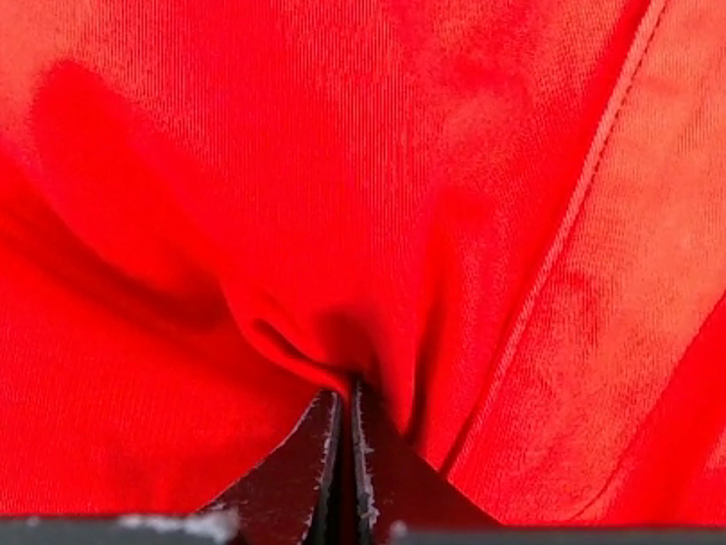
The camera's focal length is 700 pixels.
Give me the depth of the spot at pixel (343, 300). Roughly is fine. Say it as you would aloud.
thirteen centimetres
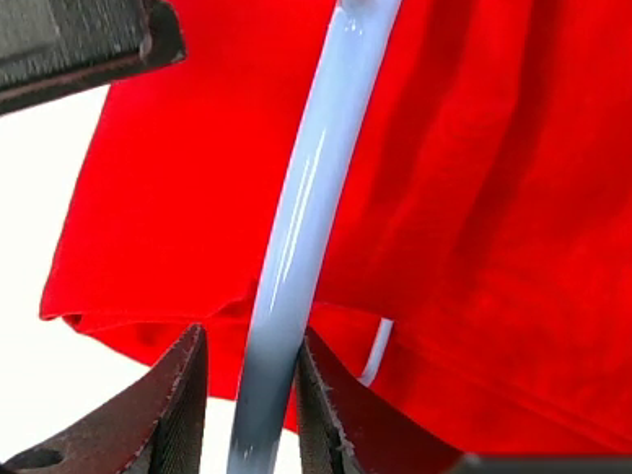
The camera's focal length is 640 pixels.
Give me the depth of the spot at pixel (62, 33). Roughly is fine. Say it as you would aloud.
nine centimetres
